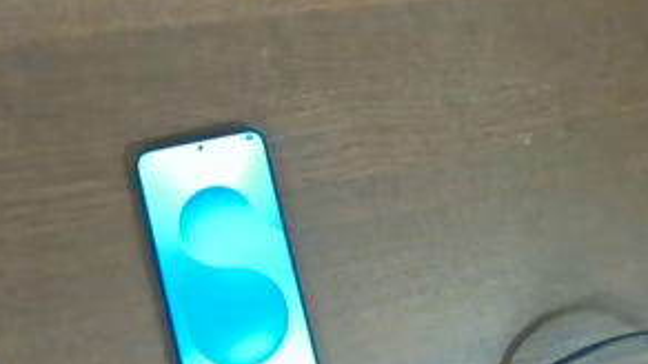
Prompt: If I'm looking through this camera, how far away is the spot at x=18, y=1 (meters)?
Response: Around 0.404 m.

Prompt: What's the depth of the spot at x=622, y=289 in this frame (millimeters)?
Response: I'd say 488 mm.

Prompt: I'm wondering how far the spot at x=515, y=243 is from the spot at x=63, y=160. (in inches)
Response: About 11.1 in, straight-line.

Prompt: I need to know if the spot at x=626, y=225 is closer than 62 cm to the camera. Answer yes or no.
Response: yes

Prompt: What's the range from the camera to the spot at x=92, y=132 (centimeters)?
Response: About 40.6 cm.

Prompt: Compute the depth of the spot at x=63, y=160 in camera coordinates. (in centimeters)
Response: 40.0 cm from the camera.

